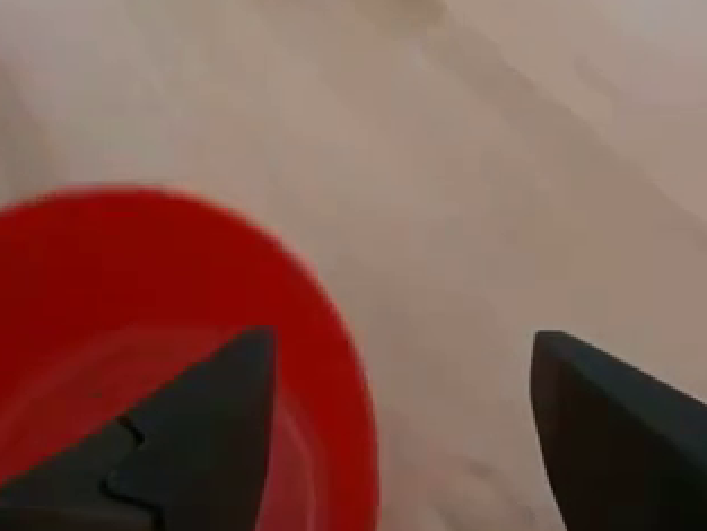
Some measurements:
point (371, 326) depth: 18.9 cm
point (475, 193) camera distance: 20.2 cm
farthest of point (215, 93) and point (671, 340): point (215, 93)
distance camera to point (89, 206): 15.9 cm
depth to point (21, 166): 22.5 cm
